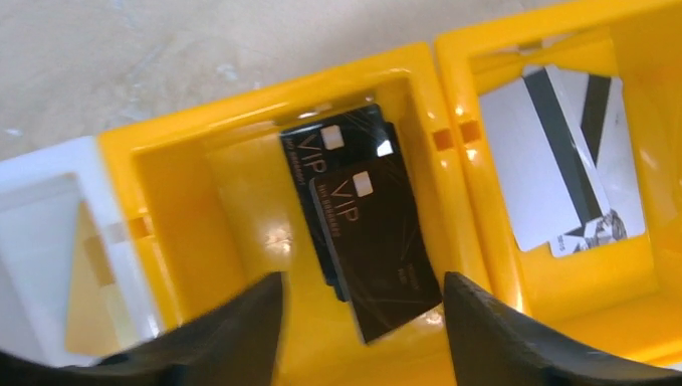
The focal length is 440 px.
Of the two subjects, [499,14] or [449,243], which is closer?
[449,243]

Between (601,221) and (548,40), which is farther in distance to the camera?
(601,221)

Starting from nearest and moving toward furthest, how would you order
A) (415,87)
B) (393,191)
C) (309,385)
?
(415,87)
(393,191)
(309,385)

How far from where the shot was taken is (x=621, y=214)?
0.229 m

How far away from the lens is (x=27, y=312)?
0.245 m

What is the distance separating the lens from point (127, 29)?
0.237 metres

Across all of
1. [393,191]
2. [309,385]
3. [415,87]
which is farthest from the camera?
[309,385]

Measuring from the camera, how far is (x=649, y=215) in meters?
0.227

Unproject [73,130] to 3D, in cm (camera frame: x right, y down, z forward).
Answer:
(-14.4, -3.4, 24.5)

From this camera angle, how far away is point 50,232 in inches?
9.48

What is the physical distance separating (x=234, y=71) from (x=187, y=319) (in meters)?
0.132

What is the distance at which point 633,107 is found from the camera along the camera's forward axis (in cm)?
21.9

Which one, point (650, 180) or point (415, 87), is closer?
point (415, 87)

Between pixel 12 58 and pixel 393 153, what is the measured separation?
0.207 m

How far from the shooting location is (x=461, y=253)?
15.8cm

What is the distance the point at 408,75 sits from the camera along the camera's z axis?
153 millimetres

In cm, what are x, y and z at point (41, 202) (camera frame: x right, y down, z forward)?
(-15.9, 0.5, 24.1)

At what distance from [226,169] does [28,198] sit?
4.22 inches

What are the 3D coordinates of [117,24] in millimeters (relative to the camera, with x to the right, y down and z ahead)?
(-116, -88, 237)

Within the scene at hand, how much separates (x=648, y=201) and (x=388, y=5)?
17.6 cm

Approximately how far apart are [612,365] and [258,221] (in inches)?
7.52

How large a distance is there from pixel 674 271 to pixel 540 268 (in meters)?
0.069

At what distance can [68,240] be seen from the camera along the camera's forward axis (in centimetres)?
24.1
